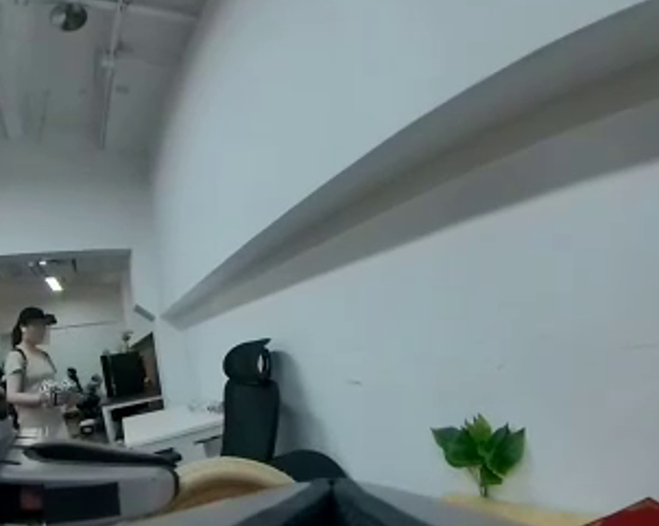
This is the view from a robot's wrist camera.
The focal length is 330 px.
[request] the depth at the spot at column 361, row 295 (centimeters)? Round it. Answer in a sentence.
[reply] The distance between the lens and the spot at column 361, row 295 is 91cm.
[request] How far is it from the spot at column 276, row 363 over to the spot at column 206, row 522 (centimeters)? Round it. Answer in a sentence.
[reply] Going straight from the spot at column 276, row 363 to the spot at column 206, row 522 covers 133cm.
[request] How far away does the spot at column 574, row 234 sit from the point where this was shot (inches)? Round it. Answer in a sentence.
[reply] Looking through the camera, the spot at column 574, row 234 is about 19in away.
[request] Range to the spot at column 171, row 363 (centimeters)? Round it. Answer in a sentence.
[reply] Relative to the camera, the spot at column 171, row 363 sits at a depth of 276cm.
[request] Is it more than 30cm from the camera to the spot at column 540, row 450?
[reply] yep
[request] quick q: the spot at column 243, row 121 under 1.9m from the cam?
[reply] yep
